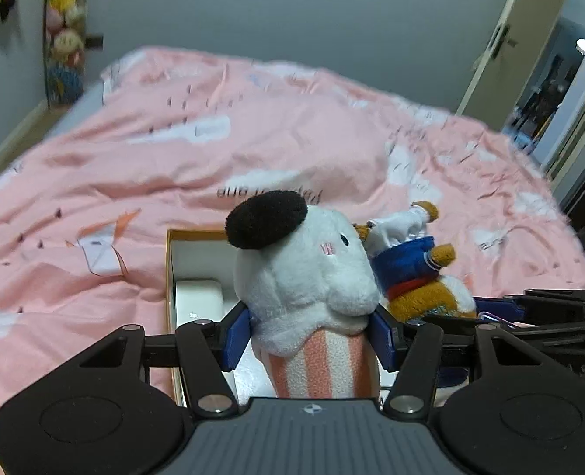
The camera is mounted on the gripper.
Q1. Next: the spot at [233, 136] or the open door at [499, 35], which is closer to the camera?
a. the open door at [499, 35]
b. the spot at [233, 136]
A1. b. the spot at [233, 136]

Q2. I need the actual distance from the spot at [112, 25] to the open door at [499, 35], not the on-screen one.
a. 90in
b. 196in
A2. a. 90in

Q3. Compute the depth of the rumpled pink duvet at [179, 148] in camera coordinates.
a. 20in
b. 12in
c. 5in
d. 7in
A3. a. 20in

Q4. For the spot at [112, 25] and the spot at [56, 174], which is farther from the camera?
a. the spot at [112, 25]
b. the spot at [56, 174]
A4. a. the spot at [112, 25]

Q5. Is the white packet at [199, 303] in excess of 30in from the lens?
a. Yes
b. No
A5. b. No

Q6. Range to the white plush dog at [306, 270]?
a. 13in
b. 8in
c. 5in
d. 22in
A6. c. 5in

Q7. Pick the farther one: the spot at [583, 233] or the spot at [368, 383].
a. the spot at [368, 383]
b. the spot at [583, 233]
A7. b. the spot at [583, 233]

